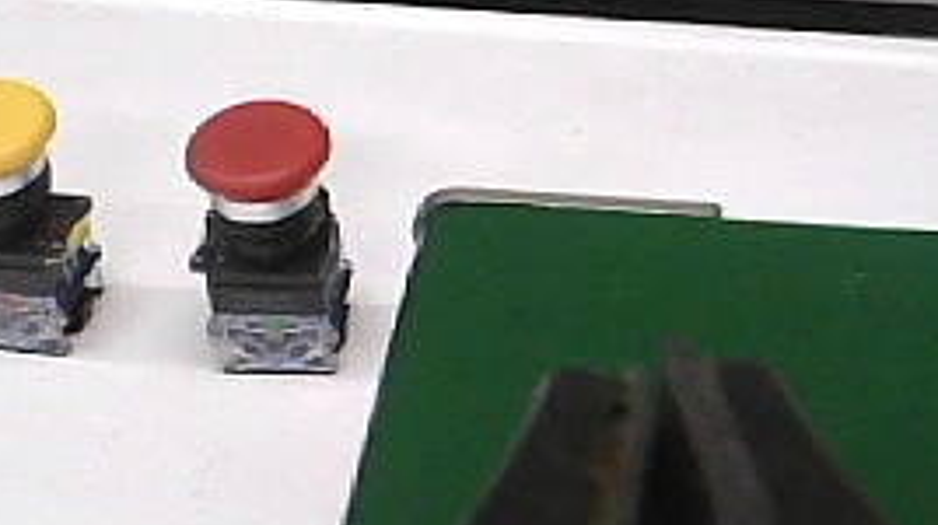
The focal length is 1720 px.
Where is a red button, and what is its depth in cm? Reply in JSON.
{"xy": [260, 152], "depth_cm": 46.0}
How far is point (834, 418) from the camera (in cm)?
39.7
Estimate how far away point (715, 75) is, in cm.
61.5
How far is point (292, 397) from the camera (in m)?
0.493
